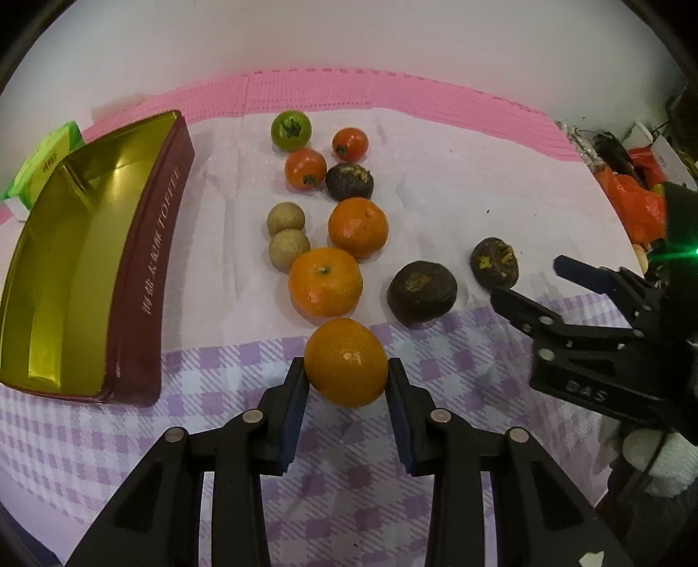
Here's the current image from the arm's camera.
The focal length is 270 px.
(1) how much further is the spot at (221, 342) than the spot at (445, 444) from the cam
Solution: The spot at (221, 342) is 7.8 centimeters farther back.
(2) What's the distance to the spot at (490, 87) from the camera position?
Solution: Around 34.8 centimeters.
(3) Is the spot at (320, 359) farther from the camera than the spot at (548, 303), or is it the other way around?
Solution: The spot at (548, 303) is further.
